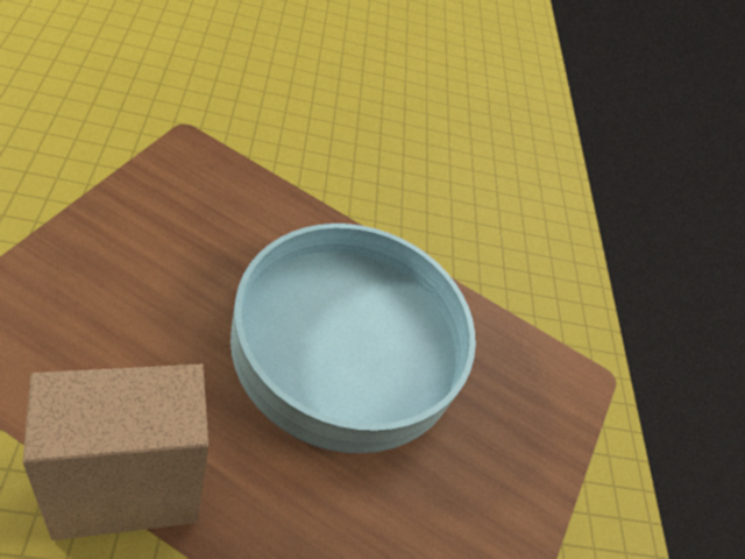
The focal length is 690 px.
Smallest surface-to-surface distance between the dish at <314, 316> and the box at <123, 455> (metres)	0.040
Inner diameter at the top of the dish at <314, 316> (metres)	0.129
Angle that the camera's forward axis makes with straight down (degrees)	40
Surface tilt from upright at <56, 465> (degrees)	1
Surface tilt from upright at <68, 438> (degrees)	90
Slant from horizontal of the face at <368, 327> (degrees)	0
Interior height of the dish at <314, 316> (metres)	0.023
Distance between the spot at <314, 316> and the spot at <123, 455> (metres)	0.171
